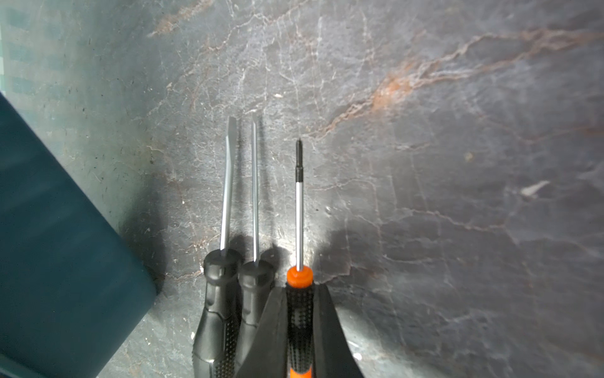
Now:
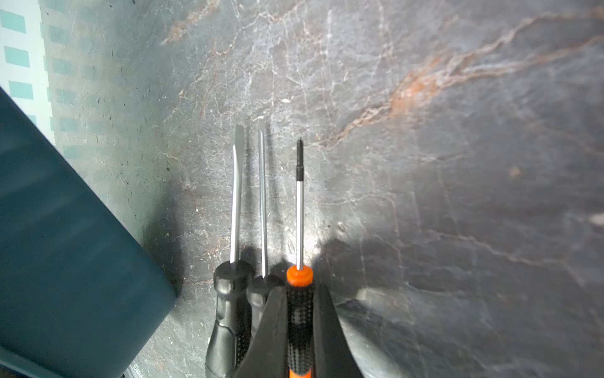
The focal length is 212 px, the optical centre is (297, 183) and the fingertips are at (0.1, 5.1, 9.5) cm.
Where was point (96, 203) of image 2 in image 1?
[77, 192]
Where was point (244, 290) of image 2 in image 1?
[234, 275]
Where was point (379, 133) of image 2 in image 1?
[362, 125]
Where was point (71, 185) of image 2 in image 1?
[52, 171]
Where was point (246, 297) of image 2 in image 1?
[237, 281]
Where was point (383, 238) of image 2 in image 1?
[365, 218]
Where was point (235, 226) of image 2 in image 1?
[226, 214]
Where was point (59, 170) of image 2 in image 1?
[38, 155]
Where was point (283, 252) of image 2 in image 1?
[273, 237]
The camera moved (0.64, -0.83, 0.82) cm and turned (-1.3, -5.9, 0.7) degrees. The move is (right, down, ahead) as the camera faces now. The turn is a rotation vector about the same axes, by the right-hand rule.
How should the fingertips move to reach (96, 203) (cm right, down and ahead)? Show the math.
Match in image 1: (77, 192)
Lens distortion: small
Corrected for the turn = (77, 192) rotated by (1.3, 5.9, -0.7) degrees = (118, 189)
Disparity in x = 118 - 96 = 22 px
Pixels from centre = 118 - 297 = -179 px
Depth = (focal length · move right - pixels from centre · move ahead) / disparity = (212 · 0.64 - (-179) · 0.82) / 22 = (135.68 - (-146.78)) / 22 = 282.46 / 22 = 12.8 cm
Right of the camera = (x - centre x) · depth / focal length = (96 - 297) · 12.8 / 212 = -12.1 cm
Down from the camera = (y - centre y) · depth / focal length = (203 - 183) · 12.8 / 212 = 1.2 cm
Offset = (right, down, depth) - fingertips = (-12.1, 1.2, 12.8) - (0.1, 5.1, 9.5) = (-12.2, -3.9, 3.3) cm
Between the fingers? no
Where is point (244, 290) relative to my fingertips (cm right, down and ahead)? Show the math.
Match in image 1: (234, 275)
Lens distortion: small
Corrected for the turn = (234, 275) rotated by (1.3, 5.9, -0.7) degrees = (259, 268)
Disparity in y = 268 - 290 = -22 px
Pixels from centre = 268 - 183 = 85 px
Depth = (focal length · move down - pixels from centre · move ahead) / disparity = (212 · (-0.83) - 85 · 0.82) / (-22) = (-175.96 - 69.7) / (-22) = -245.66 / (-22) = 11.2 cm
Right of the camera ≈ -2.8 cm
Down from the camera ≈ 5.3 cm
Offset = (right, down, depth) - fingertips = (-2.8, 5.3, 11.2) - (0.1, 5.1, 9.5) = (-2.9, 0.2, 1.7) cm
Between the fingers? maybe
